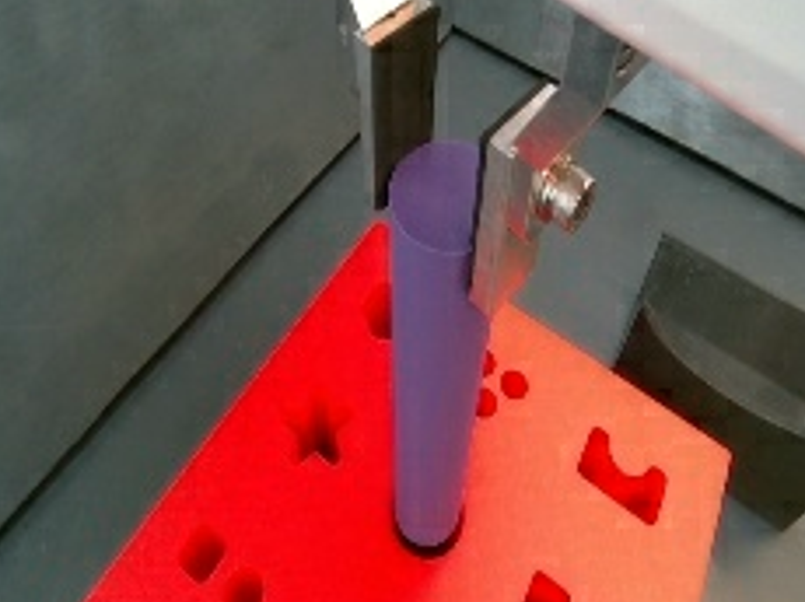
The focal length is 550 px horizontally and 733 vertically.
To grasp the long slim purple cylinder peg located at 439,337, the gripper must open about 27 millimetres.
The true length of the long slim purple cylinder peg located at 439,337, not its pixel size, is 141 millimetres.
